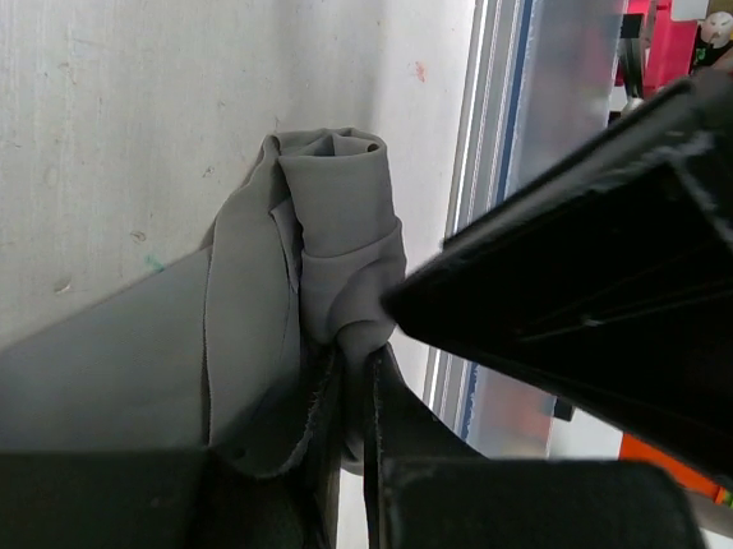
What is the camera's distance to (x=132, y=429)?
9.7cm

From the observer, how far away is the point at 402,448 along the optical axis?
7.6 centimetres

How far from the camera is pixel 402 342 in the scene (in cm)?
20.8

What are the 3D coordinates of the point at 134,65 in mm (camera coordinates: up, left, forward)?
(36, 40, 85)

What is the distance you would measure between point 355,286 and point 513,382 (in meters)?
0.324

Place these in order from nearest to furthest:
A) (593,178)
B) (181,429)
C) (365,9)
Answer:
(593,178) < (181,429) < (365,9)

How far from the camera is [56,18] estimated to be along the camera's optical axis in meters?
0.074

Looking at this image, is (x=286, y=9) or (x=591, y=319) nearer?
(x=591, y=319)

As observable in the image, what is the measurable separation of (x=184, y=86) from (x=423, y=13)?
11.1 cm

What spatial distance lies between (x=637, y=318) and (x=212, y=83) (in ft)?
0.305

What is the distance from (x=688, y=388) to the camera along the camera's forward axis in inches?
3.48

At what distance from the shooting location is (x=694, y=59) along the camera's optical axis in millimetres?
824

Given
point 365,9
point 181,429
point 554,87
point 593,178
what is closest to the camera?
point 593,178

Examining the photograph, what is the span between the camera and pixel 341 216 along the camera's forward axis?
0.121 m

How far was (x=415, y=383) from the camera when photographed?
0.233 metres

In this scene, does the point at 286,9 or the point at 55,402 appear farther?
the point at 286,9

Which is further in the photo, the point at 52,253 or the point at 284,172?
the point at 284,172

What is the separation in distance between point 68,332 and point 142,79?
0.045 metres

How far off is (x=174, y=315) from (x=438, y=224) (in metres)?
0.142

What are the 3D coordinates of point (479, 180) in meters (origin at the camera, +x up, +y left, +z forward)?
(0.048, -0.057, 0.250)

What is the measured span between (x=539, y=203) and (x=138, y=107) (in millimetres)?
72

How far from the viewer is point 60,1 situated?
0.242 feet

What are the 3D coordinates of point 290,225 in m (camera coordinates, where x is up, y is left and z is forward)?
(0.012, 0.019, 0.124)
